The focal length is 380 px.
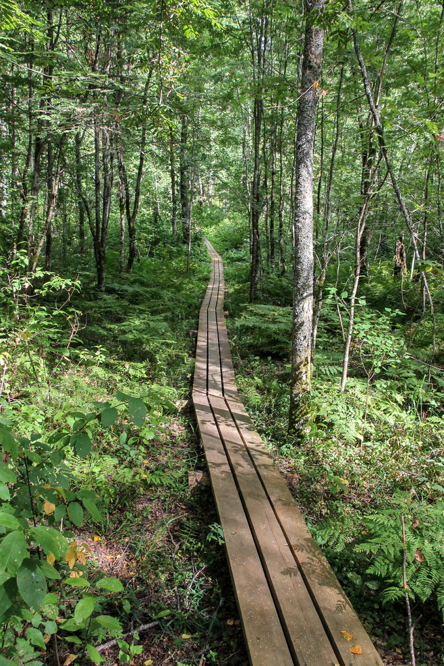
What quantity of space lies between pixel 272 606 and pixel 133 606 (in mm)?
1112

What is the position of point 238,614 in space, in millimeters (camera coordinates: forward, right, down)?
(2977, 132, 2223)

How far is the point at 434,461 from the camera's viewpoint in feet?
14.5

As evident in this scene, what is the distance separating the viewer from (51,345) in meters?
7.70

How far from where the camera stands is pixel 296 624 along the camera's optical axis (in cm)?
257

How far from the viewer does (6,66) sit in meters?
8.22

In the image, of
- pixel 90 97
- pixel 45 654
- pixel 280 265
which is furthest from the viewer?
pixel 280 265

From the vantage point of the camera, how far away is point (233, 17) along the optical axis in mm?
9897

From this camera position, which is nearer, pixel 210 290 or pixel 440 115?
pixel 440 115

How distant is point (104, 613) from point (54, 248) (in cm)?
1898

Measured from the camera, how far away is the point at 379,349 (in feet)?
20.3

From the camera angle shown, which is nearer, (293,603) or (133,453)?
(293,603)

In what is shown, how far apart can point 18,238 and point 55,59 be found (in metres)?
4.23

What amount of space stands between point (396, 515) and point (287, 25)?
1084 centimetres

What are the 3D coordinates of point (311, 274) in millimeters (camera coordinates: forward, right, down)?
(5116, 1214, -786)

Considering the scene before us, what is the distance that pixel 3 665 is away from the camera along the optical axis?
1.71 metres

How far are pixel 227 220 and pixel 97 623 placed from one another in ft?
108

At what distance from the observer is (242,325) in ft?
32.7

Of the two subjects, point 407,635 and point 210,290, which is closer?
point 407,635

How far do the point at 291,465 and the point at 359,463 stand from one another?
2.73 ft

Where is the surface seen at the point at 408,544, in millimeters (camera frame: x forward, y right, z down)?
(2972, 1478, 1672)

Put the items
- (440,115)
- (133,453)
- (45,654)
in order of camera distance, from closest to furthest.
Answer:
1. (45,654)
2. (133,453)
3. (440,115)

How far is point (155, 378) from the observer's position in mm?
7185
